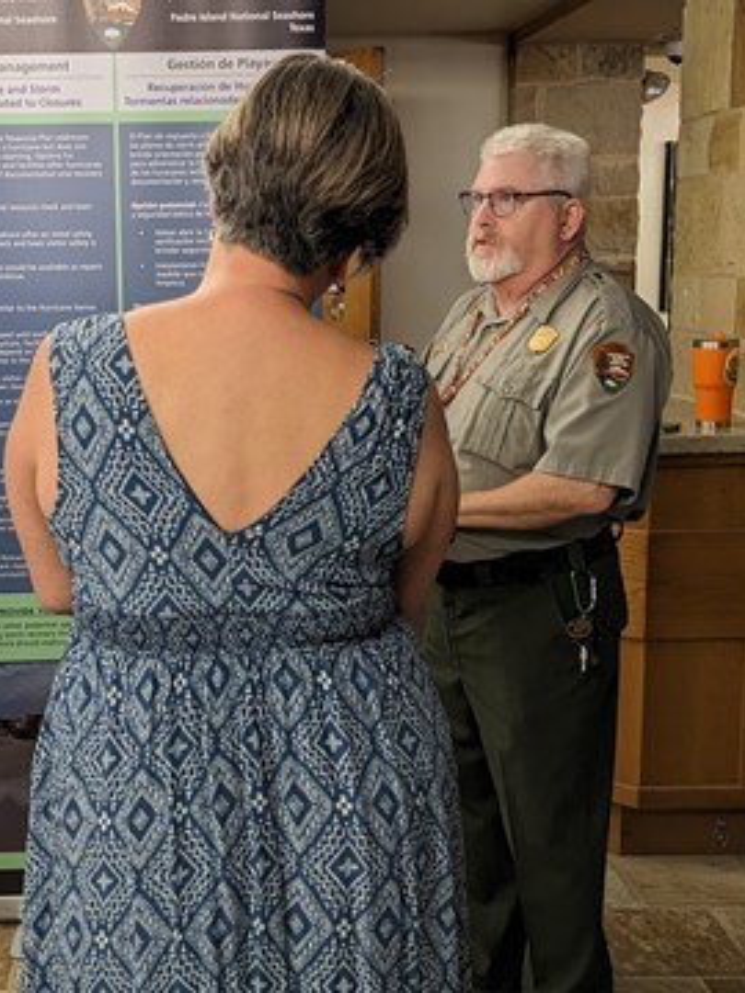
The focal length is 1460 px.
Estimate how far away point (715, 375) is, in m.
3.326
